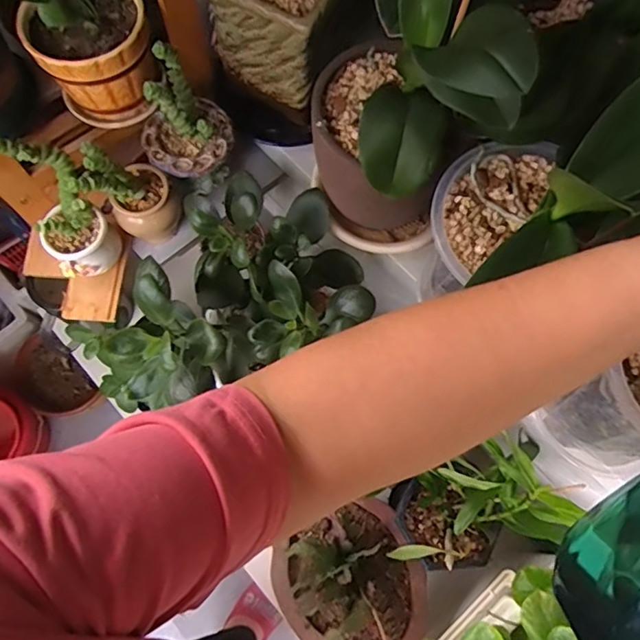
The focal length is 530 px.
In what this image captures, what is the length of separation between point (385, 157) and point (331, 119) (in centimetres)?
7.1

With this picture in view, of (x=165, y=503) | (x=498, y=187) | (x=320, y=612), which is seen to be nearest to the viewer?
(x=165, y=503)

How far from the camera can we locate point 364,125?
39.7 cm

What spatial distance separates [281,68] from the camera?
51.5 cm

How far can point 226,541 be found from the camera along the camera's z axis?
21.4 centimetres

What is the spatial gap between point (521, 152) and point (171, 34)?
347 millimetres

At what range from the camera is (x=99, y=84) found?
0.485m

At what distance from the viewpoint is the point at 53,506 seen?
179 mm

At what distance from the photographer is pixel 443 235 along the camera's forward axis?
0.386m

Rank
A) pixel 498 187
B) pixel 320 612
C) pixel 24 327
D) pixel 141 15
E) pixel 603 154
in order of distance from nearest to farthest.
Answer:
1. pixel 603 154
2. pixel 498 187
3. pixel 141 15
4. pixel 320 612
5. pixel 24 327

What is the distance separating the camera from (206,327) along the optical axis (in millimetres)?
470

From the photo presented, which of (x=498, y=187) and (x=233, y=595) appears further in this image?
(x=233, y=595)

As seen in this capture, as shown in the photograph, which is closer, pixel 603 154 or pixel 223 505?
pixel 223 505

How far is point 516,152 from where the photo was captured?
1.349ft

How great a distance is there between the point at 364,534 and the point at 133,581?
641mm

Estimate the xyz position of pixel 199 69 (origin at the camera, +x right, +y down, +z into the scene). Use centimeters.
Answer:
(-13.0, -27.1, 57.0)

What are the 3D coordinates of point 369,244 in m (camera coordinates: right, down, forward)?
(0.052, -0.080, 0.558)

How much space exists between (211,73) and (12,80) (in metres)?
0.197

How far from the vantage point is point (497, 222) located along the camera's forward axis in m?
0.393

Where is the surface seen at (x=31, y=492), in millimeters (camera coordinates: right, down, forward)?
(-101, 60, 184)

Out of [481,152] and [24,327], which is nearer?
[481,152]

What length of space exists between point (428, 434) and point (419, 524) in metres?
0.563

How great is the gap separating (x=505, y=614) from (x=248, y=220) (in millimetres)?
555
